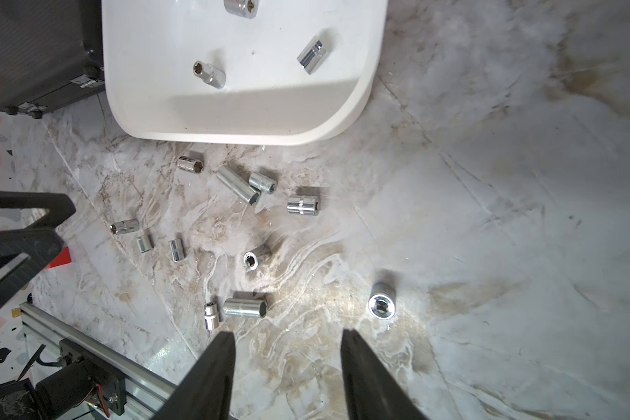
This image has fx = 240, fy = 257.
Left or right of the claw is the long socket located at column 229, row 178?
left
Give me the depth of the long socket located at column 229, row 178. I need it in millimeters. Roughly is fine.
roughly 235 mm
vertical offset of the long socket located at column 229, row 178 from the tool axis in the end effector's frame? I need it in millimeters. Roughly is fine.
up by 8 mm
